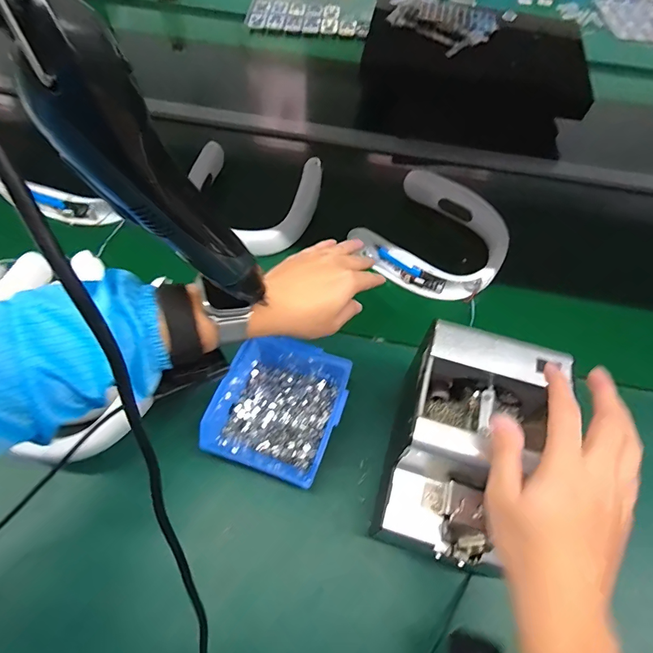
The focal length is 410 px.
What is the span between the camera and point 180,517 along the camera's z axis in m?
0.42

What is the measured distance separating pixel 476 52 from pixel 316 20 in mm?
448

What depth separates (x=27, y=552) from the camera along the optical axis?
1.343 ft

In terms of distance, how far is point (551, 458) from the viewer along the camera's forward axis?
271mm

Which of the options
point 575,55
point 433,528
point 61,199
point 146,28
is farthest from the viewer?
point 146,28

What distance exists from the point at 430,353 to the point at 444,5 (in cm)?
87.4

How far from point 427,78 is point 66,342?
80.9cm

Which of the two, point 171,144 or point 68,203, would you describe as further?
point 171,144

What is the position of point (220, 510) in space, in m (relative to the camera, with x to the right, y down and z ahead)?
(-0.110, 0.192, 0.429)

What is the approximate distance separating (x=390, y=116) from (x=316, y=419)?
2.157 ft

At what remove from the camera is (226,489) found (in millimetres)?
437

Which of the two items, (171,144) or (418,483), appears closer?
(418,483)

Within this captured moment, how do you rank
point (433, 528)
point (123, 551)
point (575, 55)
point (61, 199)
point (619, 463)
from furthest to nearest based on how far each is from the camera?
point (575, 55), point (61, 199), point (123, 551), point (433, 528), point (619, 463)

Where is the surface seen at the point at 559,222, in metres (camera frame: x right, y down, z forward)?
(0.487, -0.218, 0.859)

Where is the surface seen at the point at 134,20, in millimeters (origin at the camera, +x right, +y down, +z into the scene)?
(-516, -825, 1107)

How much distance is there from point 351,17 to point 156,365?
1110mm

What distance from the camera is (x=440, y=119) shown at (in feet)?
2.71

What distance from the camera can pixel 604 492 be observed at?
0.26 meters

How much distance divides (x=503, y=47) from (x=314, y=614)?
971 millimetres

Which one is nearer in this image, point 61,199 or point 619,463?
point 619,463

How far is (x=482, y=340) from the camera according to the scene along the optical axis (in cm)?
37.4

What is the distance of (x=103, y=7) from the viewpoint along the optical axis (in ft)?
3.42

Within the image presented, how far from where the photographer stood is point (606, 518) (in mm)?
257
